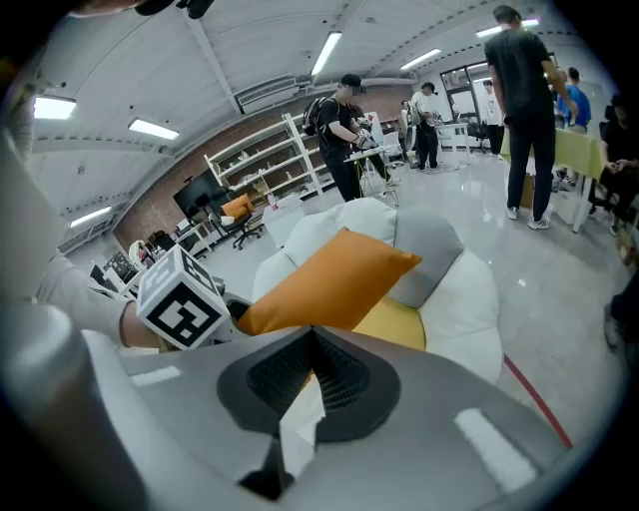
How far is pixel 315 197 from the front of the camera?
3393 millimetres

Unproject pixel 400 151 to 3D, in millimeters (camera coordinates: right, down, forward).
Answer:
(1973, -2406, 2916)

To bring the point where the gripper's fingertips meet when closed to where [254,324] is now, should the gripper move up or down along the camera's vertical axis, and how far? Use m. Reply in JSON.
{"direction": "down", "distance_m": 0.057}

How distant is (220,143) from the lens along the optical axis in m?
2.86

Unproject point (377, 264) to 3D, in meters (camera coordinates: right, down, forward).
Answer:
(0.098, 0.020, 0.235)

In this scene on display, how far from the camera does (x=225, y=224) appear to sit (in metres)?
2.41

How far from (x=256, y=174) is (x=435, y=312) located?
12.405 ft

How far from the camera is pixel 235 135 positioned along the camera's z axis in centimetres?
287.7

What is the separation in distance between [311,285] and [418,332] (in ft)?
1.36

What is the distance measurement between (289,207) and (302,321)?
4.809 feet

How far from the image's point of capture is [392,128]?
3437mm

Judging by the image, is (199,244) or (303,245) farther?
(199,244)

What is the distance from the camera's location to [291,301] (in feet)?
0.71

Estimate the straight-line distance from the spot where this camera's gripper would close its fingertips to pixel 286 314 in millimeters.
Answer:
112

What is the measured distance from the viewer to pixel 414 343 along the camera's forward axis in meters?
0.37

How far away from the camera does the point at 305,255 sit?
559mm

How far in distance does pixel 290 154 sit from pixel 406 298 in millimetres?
3968

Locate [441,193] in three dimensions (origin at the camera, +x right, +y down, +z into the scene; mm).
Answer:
(1527, -734, 1479)

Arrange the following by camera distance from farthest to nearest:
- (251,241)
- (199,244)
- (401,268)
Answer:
1. (199,244)
2. (251,241)
3. (401,268)

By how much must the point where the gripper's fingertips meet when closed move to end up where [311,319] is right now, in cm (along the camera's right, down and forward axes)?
(-0.2, 4.2, 9.7)

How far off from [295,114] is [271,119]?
60.4 centimetres

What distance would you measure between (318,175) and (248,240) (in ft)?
7.92

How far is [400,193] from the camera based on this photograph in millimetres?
1893

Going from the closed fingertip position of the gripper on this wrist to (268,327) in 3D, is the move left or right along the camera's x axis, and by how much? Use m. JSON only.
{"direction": "left", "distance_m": 0.064}

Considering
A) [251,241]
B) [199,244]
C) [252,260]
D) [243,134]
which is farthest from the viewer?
[199,244]

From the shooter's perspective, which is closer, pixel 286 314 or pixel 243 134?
pixel 286 314

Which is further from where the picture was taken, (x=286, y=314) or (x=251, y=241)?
(x=251, y=241)
